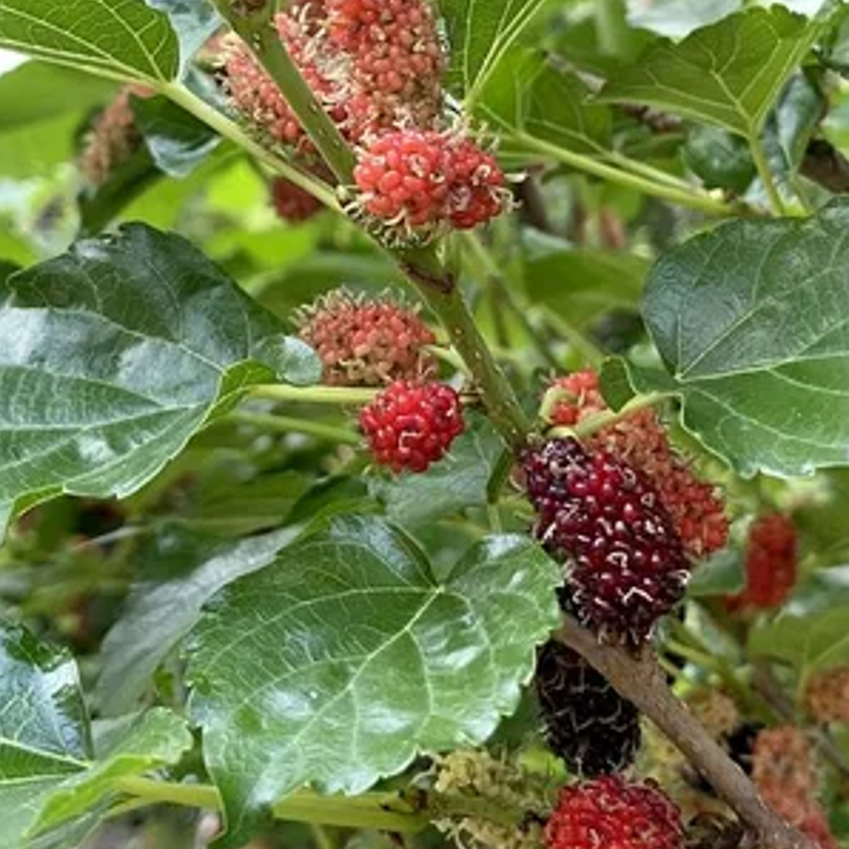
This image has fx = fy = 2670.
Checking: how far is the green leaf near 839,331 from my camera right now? 33.6 centimeters from the camera.
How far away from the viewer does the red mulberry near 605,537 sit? Roughly 31.2 centimeters.
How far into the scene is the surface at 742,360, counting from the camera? About 34.0 centimeters.
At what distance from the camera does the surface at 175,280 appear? It's roughly 35.3 centimeters from the lens.
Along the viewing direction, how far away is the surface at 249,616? The surface at 249,616 sits about 31.2 centimeters away.
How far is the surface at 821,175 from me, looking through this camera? Its depth is about 40.9 centimeters.
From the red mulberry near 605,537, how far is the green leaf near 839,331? Roughly 4.5 centimeters.
